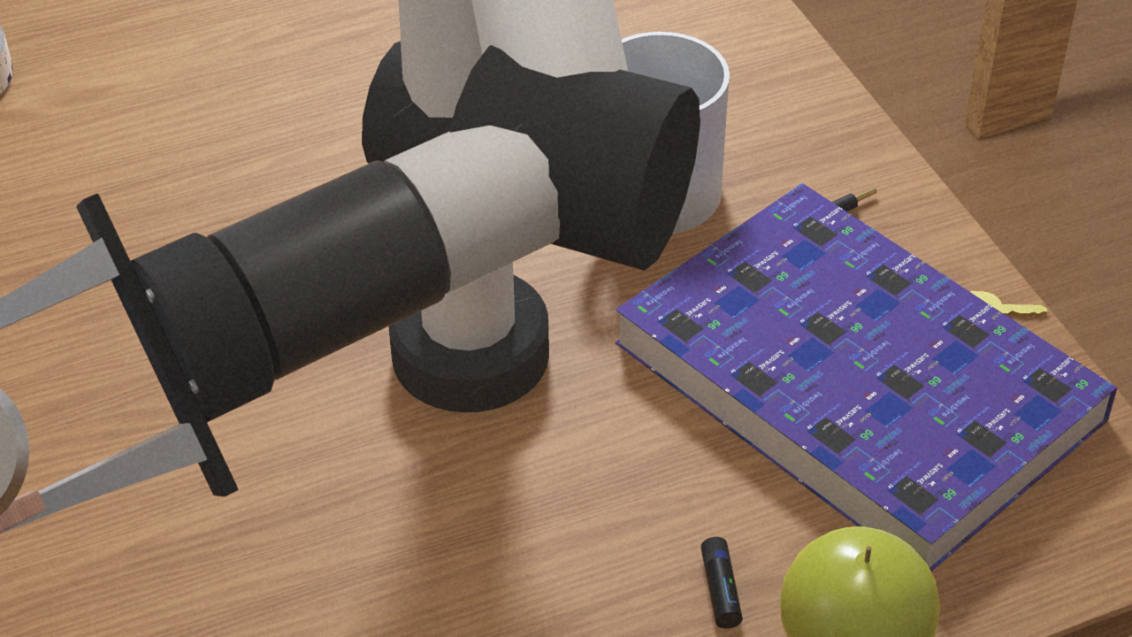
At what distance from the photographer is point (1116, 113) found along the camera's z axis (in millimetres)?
2788

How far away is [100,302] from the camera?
1.199 meters

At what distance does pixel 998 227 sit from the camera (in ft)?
8.610

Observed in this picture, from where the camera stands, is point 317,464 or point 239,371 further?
point 317,464

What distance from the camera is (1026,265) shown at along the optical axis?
2.573 m

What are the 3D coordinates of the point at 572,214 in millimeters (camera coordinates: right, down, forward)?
(2, -38, 723)

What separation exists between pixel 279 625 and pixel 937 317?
0.413 metres

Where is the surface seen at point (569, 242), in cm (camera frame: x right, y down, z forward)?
(0.1, -2.8, 73.7)

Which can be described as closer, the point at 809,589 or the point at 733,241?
the point at 809,589

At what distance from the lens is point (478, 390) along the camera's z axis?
3.663 feet

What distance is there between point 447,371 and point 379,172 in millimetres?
411

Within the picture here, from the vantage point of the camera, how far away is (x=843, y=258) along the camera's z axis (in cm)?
118.0

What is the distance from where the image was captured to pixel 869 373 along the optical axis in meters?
1.114

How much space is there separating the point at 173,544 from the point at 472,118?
43.2 cm

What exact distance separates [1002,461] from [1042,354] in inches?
3.40

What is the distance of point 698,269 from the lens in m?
1.174
